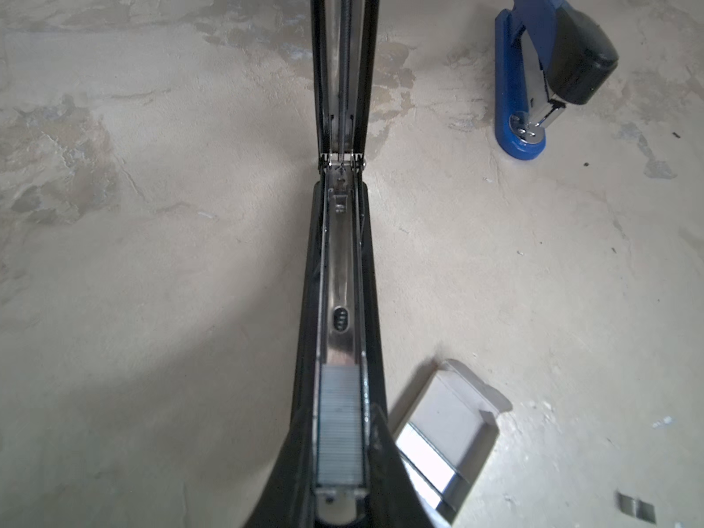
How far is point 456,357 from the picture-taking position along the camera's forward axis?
0.169 m

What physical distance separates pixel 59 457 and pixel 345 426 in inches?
5.33

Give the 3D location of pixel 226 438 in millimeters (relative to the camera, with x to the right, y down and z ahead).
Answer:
(-57, 74, 134)

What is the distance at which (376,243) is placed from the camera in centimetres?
18.0

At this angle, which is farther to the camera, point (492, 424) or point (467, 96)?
point (467, 96)

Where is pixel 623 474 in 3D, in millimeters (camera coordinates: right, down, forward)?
(144, 104, 169)

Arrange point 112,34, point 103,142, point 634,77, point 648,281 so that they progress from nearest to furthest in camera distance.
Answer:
point 103,142 < point 112,34 < point 648,281 < point 634,77

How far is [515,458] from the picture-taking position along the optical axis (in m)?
0.160

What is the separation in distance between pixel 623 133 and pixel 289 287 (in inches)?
12.19

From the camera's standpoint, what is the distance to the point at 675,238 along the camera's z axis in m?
0.236

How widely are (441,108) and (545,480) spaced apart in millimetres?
228

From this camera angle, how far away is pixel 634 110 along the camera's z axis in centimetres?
27.8

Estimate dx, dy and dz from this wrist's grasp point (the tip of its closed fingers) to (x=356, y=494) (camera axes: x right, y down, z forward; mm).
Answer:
(7, -2, -31)

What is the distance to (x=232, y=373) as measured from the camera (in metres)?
0.142

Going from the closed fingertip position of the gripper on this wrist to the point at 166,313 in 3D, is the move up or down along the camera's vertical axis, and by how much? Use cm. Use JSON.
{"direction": "up", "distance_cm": 2.5}

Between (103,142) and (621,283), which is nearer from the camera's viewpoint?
(103,142)

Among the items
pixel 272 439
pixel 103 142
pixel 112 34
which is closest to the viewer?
pixel 272 439

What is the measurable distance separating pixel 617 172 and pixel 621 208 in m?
0.033

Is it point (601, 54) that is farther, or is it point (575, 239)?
point (575, 239)

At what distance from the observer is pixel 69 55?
17.5 centimetres

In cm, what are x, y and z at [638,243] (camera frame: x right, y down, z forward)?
(20.7, -1.4, 22.6)

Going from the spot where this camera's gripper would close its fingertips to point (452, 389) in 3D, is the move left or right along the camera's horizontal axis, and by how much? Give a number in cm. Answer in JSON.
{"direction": "right", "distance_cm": 5.9}

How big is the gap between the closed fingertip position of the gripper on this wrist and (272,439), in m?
0.059

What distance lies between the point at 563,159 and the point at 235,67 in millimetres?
255

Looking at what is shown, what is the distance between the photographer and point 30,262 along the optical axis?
137mm

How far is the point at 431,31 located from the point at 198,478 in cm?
33.3

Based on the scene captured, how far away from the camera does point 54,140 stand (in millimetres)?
157
